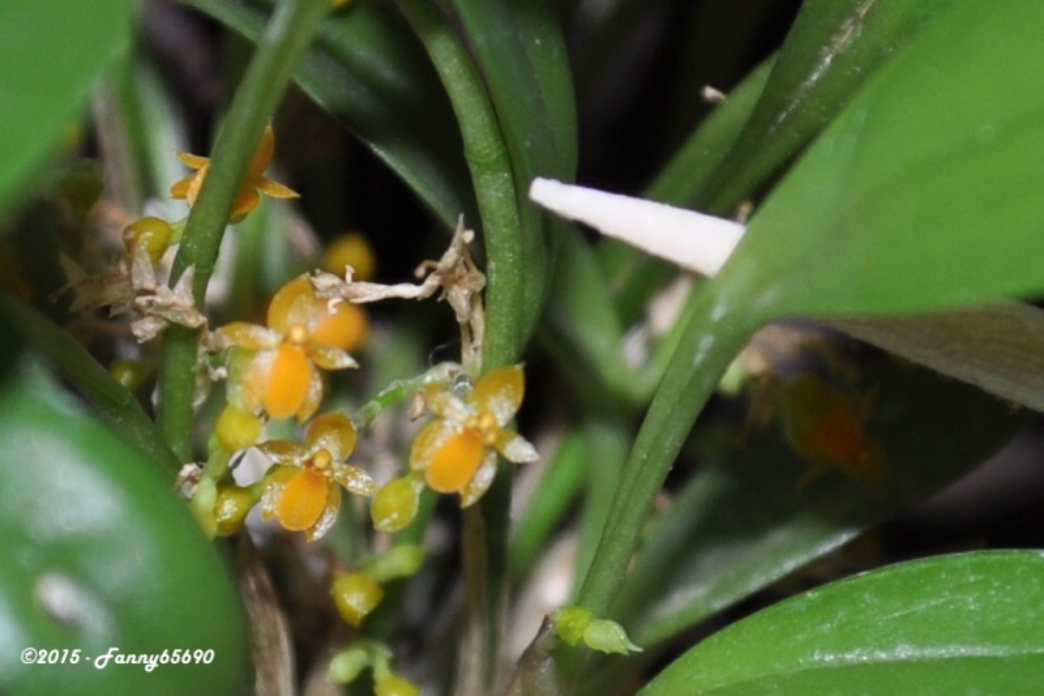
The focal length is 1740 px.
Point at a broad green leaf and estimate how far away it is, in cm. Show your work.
Location: (794, 515)
Opposite edges: (617, 605), (989, 397)
Apparent size = √((989 - 617)² + (605 - 397)²) = 426 px
Actual size ≈ 3.5 cm
Distance from the camera = focal length × actual size / apparent size = 1740 × 3.5 / 426 = 14.3 cm
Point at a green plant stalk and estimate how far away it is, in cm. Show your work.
Location: (663, 435)
Opposite edges: (587, 607), (721, 302)
Apparent size = √((721 - 587)² + (607 - 302)²) = 333 px
Actual size ≈ 2.1 cm
Distance from the camera = focal length × actual size / apparent size = 1740 × 2.1 / 333 = 11.0 cm
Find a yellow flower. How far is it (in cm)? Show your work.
Location: (292, 350)
Opposite edges: (234, 401), (346, 302)
Apparent size = √((346 - 234)² + (401 - 302)²) = 149 px
Actual size ≈ 1.0 cm
Distance from the camera = focal length × actual size / apparent size = 1740 × 1.0 / 149 = 11.7 cm
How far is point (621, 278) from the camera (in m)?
0.153
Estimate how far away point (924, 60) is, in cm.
10.0
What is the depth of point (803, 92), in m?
0.126
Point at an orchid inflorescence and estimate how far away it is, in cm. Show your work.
Location: (299, 389)
Opposite edges: (142, 217), (471, 503)
Apparent size = √((471 - 142)² + (503 - 217)²) = 436 px
Actual size ≈ 3.0 cm
Distance from the camera = focal length × actual size / apparent size = 1740 × 3.0 / 436 = 12.0 cm
